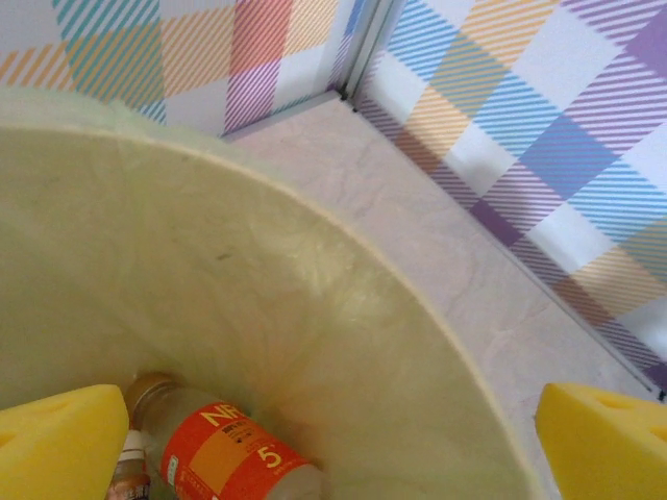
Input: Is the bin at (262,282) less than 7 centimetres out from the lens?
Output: no
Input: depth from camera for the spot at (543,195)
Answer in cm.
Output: about 58.3 centimetres
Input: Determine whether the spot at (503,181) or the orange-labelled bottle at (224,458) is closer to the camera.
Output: the orange-labelled bottle at (224,458)
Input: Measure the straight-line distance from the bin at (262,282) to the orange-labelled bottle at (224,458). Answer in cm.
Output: about 11.7 centimetres
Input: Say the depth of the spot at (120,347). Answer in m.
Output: about 0.236 metres
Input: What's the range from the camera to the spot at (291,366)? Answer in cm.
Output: about 19.9 centimetres
